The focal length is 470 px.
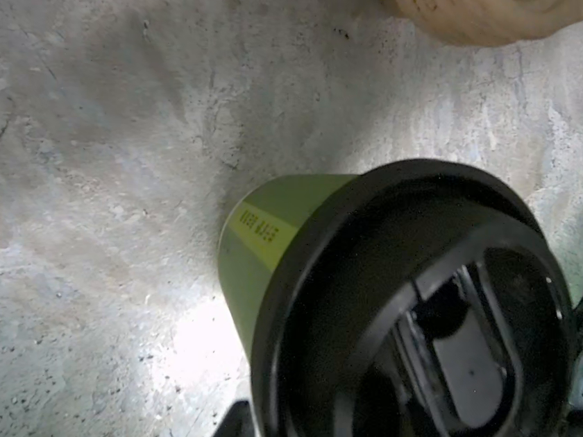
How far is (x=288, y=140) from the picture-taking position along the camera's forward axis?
21.0 centimetres

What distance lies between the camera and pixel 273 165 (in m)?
0.210

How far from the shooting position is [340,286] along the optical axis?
3.93 inches

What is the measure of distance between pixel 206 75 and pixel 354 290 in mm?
127

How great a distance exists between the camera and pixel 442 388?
102mm

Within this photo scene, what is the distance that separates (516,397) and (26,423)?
0.175 meters

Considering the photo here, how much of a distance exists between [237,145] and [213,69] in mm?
32

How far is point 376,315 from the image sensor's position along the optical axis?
0.301 feet

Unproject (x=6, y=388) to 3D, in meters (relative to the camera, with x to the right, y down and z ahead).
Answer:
(-0.103, 0.056, 0.188)

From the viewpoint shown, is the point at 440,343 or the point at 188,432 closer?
the point at 440,343

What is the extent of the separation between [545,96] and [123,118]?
233 mm

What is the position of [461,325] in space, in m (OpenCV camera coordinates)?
(0.037, 0.021, 0.101)

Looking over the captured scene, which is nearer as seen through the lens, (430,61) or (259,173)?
(259,173)

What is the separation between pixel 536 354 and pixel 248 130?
0.445 ft

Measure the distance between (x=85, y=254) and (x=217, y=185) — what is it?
56mm

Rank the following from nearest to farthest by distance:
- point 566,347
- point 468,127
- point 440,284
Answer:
point 440,284 < point 566,347 < point 468,127

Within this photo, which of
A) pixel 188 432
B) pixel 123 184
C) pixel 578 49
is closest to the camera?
pixel 123 184

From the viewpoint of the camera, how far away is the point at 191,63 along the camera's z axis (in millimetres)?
189

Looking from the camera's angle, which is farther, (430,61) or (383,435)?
(430,61)

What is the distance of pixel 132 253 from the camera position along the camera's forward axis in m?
0.195

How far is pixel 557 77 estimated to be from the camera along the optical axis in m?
0.264

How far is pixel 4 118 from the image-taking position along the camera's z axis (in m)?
0.171

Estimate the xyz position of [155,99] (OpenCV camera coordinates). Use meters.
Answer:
(-0.054, -0.045, 0.187)
